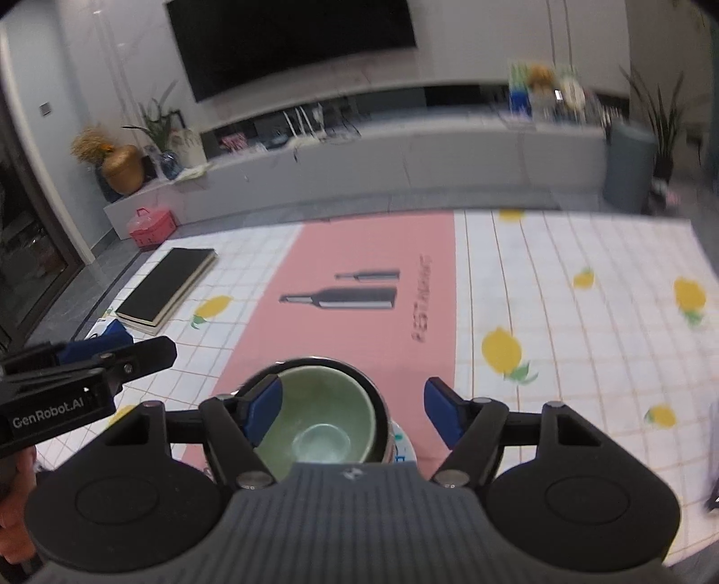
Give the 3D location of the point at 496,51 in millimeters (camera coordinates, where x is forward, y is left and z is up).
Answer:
(1169, -679, 1200)

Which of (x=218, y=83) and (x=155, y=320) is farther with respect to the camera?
(x=218, y=83)

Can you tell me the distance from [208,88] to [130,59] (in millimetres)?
707

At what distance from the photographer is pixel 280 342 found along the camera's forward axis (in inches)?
17.29

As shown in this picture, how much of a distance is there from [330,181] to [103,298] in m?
1.430

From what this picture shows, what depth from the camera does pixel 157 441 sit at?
0.063m

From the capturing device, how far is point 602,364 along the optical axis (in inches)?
12.05

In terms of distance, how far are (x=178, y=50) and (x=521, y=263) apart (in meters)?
1.950

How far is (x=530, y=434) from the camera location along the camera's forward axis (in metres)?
0.082

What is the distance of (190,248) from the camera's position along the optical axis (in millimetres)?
719

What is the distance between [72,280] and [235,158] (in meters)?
1.618

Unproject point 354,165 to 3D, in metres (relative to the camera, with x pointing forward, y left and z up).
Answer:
(1.507, 0.000, 0.649)

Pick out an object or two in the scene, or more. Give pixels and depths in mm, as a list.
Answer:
- dark bottle (337, 299): 478 mm
- tabletop (562, 279): 414 mm
- shiny metal bowl (375, 395): 222 mm
- pale green bowl (324, 404): 244 mm

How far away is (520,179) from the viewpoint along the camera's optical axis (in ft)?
4.545

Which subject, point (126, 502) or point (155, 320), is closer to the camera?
point (126, 502)

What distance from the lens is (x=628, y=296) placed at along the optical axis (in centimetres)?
36.0

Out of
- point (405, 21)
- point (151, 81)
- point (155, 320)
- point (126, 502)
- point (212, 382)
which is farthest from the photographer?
point (151, 81)

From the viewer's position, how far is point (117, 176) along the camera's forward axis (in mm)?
1713
